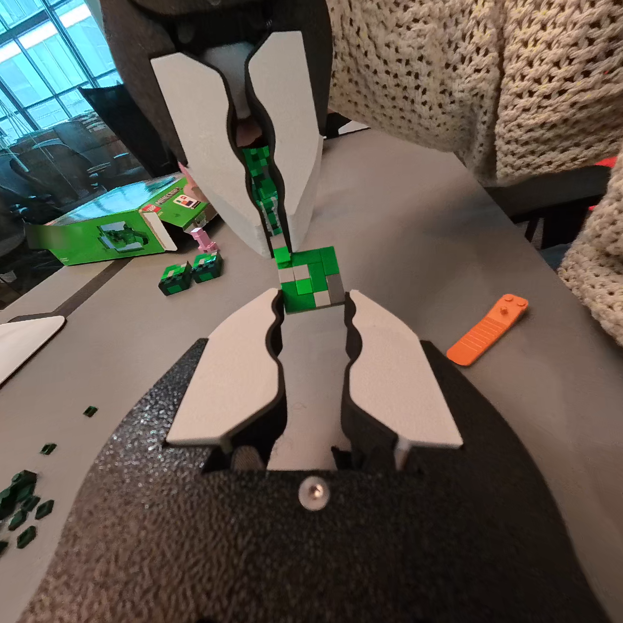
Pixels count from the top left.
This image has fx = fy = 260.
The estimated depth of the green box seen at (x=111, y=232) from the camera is 0.44 m.
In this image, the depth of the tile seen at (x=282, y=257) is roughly 0.14 m.
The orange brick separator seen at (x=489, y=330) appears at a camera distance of 0.18 m.
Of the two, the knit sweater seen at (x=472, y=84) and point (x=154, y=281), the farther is point (x=154, y=281).
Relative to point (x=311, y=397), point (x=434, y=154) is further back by 0.29 m.
